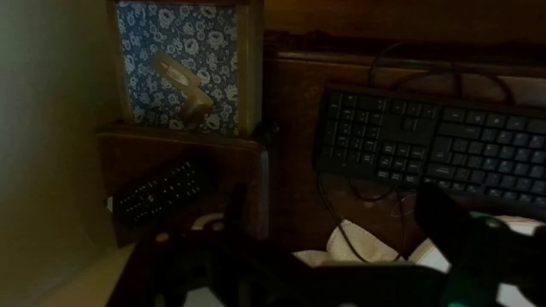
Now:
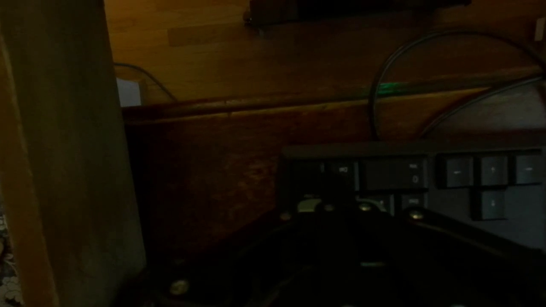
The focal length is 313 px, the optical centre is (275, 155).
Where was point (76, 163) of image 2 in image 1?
[251, 77]
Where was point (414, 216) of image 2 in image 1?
on the gripper
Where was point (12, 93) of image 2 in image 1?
[245, 55]
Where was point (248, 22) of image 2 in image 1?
out of view
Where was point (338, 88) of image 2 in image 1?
[359, 57]
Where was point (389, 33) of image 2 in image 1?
out of view
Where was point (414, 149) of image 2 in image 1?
[382, 93]
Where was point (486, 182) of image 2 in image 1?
[408, 113]
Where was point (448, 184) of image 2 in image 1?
[392, 110]
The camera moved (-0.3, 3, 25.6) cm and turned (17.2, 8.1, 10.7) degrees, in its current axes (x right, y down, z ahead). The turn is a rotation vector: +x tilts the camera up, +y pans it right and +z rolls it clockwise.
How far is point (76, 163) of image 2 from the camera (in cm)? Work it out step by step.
In image 1: (251, 77)
Lens distortion: small
Without the rotation = (251, 77) rotated by (-17.2, -8.1, -10.7) degrees = (201, 181)
Shift in x = 201 - 76 = 125 px
Pixels from centre = 201 - 275 = -74 px
Depth = (focal length · move right - pixels from centre · move ahead) / shift = (313 · (-0.3) - (-74) · 25.6) / 125 = (-93.9 - (-1894.4)) / 125 = 1800.5 / 125 = 14.4 cm
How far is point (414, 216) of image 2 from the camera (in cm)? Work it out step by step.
In image 1: it moves with the camera, so can't triangulate
Depth ≈ 11.9 cm
